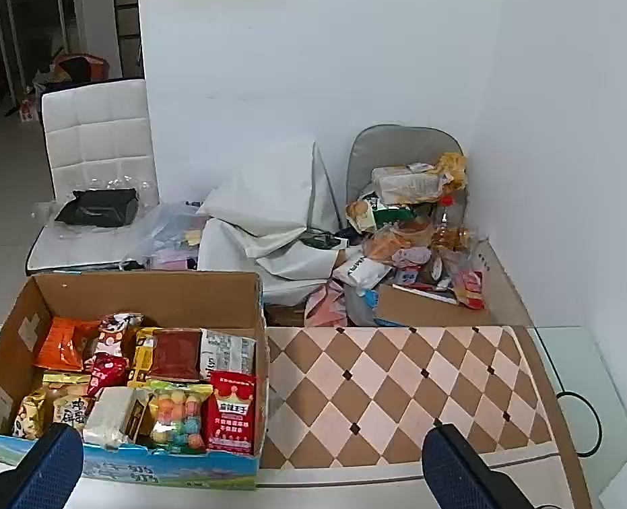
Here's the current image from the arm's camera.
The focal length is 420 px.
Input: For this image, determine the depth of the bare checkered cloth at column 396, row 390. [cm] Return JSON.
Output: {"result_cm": 60.6}
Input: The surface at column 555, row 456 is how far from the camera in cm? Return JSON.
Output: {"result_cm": 53.1}
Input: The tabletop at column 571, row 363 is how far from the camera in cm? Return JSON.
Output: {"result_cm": 68.9}
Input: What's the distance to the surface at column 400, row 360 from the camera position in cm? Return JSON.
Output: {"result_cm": 65.3}
